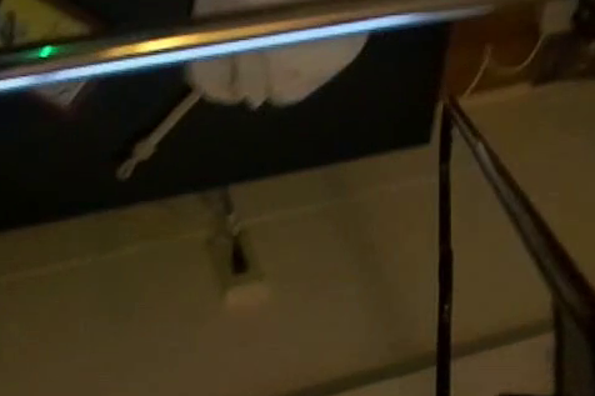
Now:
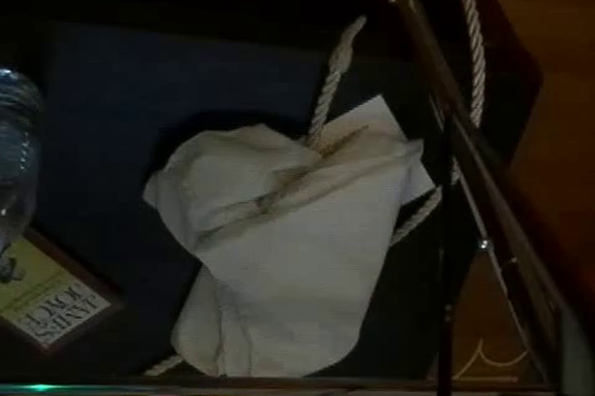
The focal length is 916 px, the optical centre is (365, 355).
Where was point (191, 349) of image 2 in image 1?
[207, 76]
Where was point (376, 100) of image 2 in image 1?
out of view
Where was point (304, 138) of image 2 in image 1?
out of view
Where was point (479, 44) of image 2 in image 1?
out of view
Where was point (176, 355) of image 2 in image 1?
[194, 89]
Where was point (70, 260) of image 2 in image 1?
[66, 2]
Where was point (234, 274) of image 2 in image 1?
out of view
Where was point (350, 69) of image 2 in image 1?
out of view
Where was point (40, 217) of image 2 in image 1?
out of view
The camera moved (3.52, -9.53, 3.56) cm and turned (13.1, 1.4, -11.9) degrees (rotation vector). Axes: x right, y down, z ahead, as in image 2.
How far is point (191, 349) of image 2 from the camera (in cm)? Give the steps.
In image 1: (207, 76)
Lens distortion: small
Corrected for the turn = (207, 76) rotated by (-13.1, -1.4, 11.9) degrees = (229, 264)
Shift in y = 264 - 349 = -85 px
Pixels from centre = 264 - 355 = -91 px
Depth = (focal length * move down - pixels from centre * move ahead) / shift = (916 * (-9.53) - (-91) * 3.56) / (-85) = (-8729.48 - (-323.96)) / (-85) = -8405.52 / (-85) = 98.9 cm
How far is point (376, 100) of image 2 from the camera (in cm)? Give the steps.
In image 1: out of view, so can't triangulate
Estimated depth ≈ 86.5 cm
